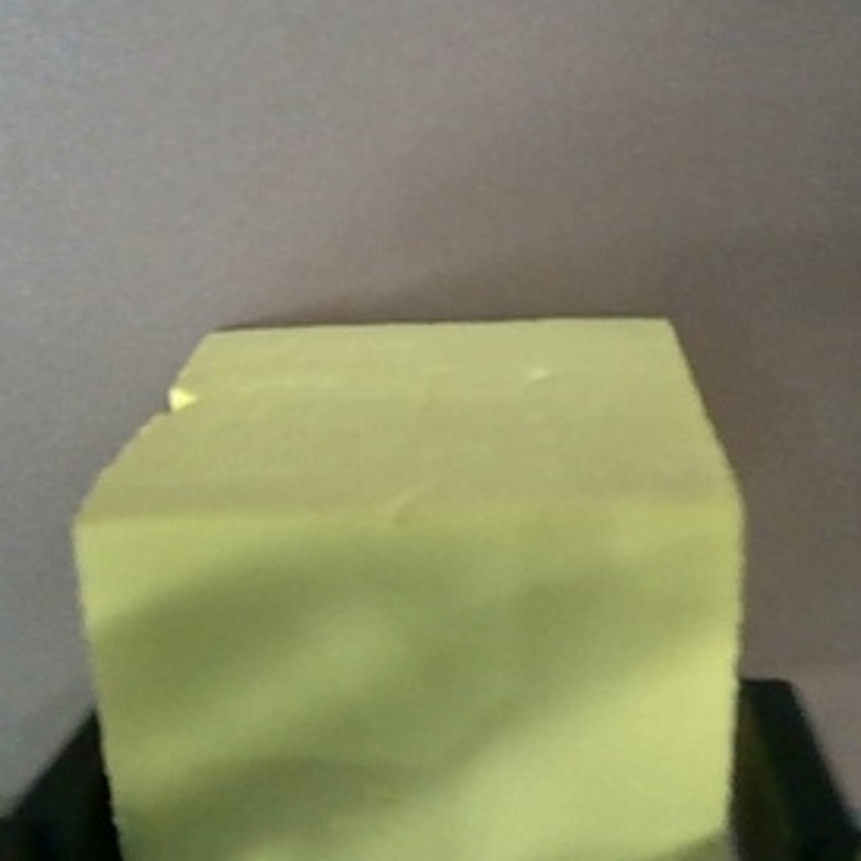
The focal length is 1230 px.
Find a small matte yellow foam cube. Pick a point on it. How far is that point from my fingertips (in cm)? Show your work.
Where the fingertips would meet: pixel (456, 762), depth ≈ 16.4 cm
Small matte yellow foam cube: pixel (408, 569), depth ≈ 11.1 cm
Ahead = object depth - fingertip depth = 11.1 - 16.4 = -5.3 cm
Right of the fingertips ≈ -0.1 cm
Down from the fingertips ≈ -3.8 cm
Distance = √(ahead² + right² + down²) = √((-5.3)² + (-0.1)² + (-3.8)²) = 6.5 cm
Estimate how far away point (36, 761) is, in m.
0.184
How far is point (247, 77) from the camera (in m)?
0.155
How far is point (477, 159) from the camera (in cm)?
15.9
